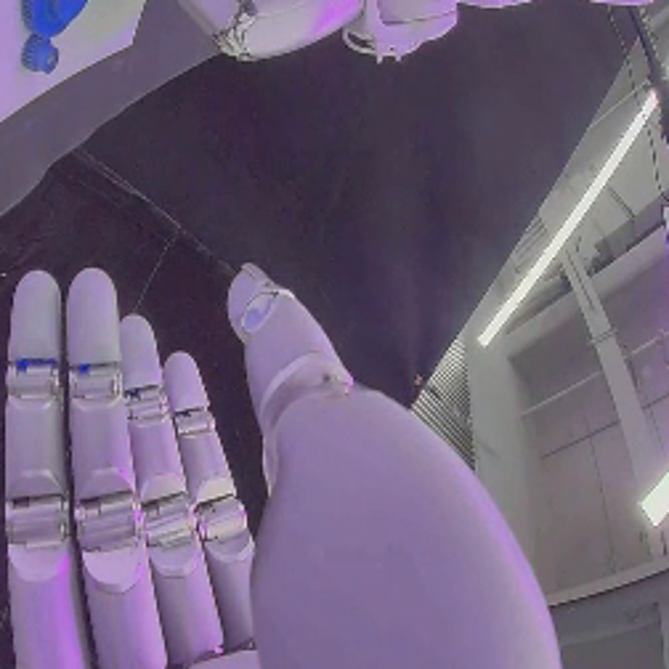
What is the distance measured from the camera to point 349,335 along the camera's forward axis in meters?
1.151

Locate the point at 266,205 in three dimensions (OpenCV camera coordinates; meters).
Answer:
(-0.171, -0.275, 0.927)

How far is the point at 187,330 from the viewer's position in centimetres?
87.8

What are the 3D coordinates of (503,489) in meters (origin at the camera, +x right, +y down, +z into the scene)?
(1.098, 0.743, 2.074)

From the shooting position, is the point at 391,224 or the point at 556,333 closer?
the point at 391,224

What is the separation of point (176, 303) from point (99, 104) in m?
0.610

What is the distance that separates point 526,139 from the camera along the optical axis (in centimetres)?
98.2

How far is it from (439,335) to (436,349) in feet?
0.136

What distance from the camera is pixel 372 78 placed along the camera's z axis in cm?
83.1

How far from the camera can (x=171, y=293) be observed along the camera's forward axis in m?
0.878

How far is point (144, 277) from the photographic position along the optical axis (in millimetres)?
844

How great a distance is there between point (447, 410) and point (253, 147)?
1442 mm

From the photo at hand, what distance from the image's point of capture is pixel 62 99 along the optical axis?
0.237m

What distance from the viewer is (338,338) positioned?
1144 mm

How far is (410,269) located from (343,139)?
0.374m

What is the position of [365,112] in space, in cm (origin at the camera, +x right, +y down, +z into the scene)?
(8.3, -44.9, 86.6)

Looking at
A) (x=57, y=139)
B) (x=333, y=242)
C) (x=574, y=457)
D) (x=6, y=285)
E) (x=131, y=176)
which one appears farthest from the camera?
(x=574, y=457)

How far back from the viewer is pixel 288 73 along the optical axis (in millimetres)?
786

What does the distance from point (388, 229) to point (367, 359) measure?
0.360 m

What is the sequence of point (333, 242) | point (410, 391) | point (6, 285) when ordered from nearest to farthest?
point (6, 285)
point (333, 242)
point (410, 391)

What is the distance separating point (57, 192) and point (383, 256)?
2.961 ft

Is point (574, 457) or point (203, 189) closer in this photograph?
point (203, 189)

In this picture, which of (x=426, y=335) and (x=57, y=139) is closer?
(x=57, y=139)
